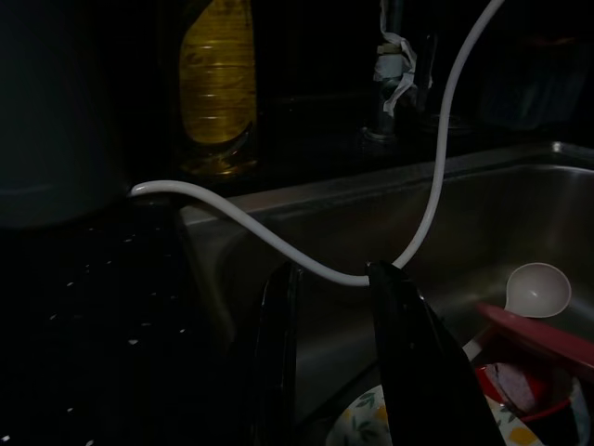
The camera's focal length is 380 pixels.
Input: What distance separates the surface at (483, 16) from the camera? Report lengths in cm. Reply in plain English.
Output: Measured from the camera, the surface at (483, 16) is 36.5 cm away.
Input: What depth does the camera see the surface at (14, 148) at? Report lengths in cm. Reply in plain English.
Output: The camera is separated from the surface at (14, 148) by 25.6 cm.
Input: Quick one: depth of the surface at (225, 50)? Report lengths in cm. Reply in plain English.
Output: The range from the camera to the surface at (225, 50) is 34.1 cm.
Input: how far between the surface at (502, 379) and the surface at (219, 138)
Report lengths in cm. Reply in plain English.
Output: The distance separating the surface at (502, 379) and the surface at (219, 138) is roughly 39.0 cm.
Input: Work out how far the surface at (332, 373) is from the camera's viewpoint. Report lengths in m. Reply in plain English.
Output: Measured from the camera, the surface at (332, 373) is 0.418 m away.
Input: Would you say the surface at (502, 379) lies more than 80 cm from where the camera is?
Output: no
